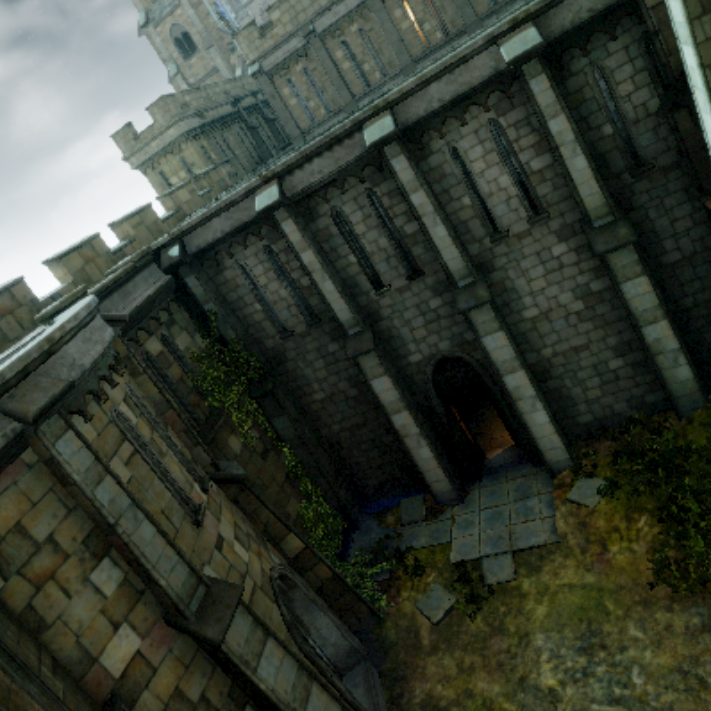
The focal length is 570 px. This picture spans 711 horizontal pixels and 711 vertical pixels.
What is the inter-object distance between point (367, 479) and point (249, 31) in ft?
71.5

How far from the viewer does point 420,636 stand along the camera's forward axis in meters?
14.2

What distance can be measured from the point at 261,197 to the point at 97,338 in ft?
19.4

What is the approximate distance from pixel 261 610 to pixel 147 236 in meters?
15.3

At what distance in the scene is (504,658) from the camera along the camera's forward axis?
12.7 m

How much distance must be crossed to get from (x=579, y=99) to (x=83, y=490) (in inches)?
473

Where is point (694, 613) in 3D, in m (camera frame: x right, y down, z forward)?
(5.96, 4.53, 11.32)

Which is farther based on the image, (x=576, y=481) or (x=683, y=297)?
(x=576, y=481)

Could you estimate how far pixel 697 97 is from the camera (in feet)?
32.4

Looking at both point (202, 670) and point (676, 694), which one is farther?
point (676, 694)

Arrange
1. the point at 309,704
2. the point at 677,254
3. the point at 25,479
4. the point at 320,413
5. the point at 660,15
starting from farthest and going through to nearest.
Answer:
1. the point at 320,413
2. the point at 677,254
3. the point at 660,15
4. the point at 309,704
5. the point at 25,479

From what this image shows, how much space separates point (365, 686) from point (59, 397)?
381 inches

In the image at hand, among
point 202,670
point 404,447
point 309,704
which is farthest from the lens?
point 404,447

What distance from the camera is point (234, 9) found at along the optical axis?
73559 mm

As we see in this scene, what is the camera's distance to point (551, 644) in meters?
12.4

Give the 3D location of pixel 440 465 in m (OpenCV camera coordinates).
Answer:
(2.23, 2.93, 16.33)

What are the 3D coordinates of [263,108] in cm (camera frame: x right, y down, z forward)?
(-655, -1744, 3827)

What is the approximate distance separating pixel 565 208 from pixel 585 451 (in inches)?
247

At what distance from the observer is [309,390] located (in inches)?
676

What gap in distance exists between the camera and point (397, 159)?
12926 mm

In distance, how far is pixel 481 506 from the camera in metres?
16.3

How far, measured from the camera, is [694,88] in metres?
9.85

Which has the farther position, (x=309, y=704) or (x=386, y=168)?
(x=386, y=168)
